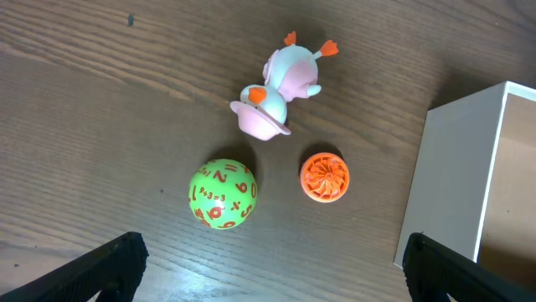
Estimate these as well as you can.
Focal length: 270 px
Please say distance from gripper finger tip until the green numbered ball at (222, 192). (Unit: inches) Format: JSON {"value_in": 5.6}
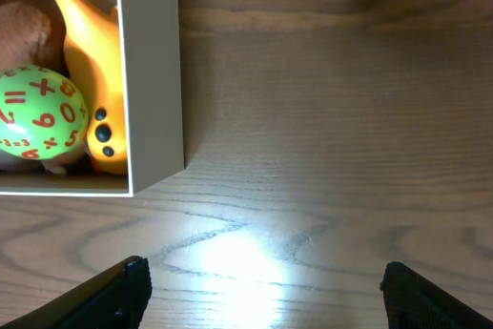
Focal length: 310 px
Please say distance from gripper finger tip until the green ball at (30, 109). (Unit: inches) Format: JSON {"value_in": 7.7}
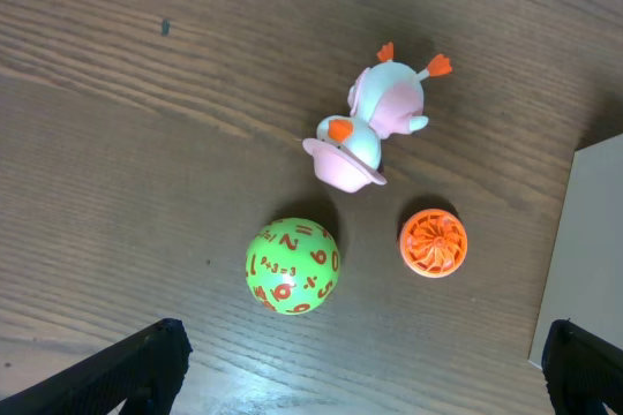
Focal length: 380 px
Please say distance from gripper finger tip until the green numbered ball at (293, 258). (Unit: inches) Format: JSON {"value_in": 5.6}
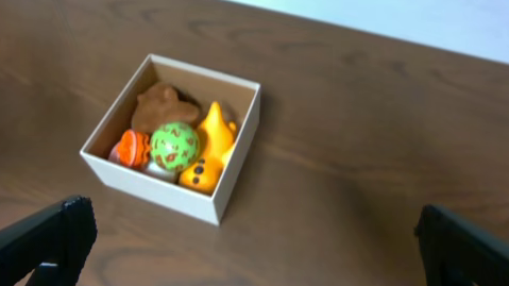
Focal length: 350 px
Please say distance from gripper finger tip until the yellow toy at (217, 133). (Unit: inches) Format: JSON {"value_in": 16.0}
